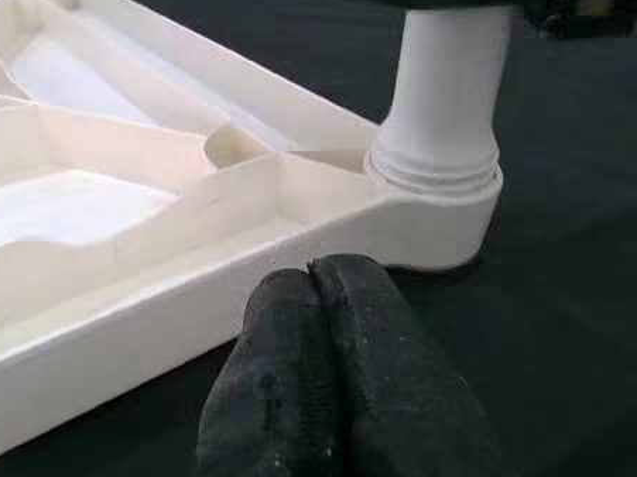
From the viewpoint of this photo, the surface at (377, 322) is 7 cm away.
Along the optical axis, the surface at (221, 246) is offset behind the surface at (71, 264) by 3 cm.
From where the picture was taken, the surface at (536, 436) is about 15 cm away.
